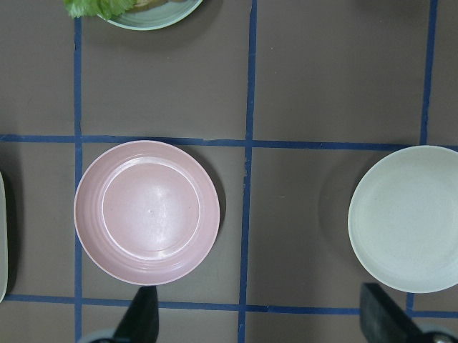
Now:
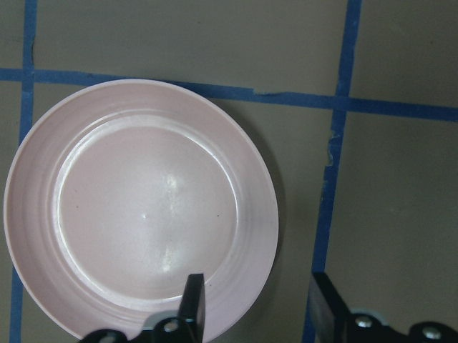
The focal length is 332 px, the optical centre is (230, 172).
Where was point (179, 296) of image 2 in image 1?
[172, 253]
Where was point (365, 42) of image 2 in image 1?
[257, 111]
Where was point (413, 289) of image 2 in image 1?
[296, 237]
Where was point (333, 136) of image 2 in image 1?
[246, 160]
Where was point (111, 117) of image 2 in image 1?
[127, 159]
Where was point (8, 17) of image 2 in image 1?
[65, 108]
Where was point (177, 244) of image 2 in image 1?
[168, 225]
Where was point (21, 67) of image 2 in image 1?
[73, 134]
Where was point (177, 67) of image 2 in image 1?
[161, 130]
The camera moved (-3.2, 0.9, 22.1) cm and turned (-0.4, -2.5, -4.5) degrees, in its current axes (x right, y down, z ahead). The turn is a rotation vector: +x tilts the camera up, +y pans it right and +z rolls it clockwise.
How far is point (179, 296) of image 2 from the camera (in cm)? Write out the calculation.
Same point in image 1: (172, 253)
Lens distortion: small
With the camera's turn undone = (172, 253) rotated by (0.4, 2.5, 4.5) degrees = (181, 246)
Disparity in y = 246 - 296 = -50 px
Pixels from centre = 246 - 172 = 74 px
Depth = (focal length × move down - pixels from centre × move ahead) / disparity = (332 × 0.9 - 74 × 22.1) / (-50) = (298.8 - 1635.4) / (-50) = -1336.6 / (-50) = 26.7 cm
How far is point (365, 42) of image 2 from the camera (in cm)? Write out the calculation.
Same point in image 1: (257, 111)
Lens distortion: small
With the camera's turn undone = (257, 111) rotated by (0.4, 2.5, 4.5) degrees = (277, 111)
Disparity in x = 277 - 365 = -88 px
Pixels from centre = 277 - 230 = 47 px
Depth = (focal length × move right - pixels from centre × move ahead) / disparity = (332 × (-3.2) - 47 × 22.1) / (-88) = (-1062.4 - 1038.7) / (-88) = -2101.1 / (-88) = 23.9 cm
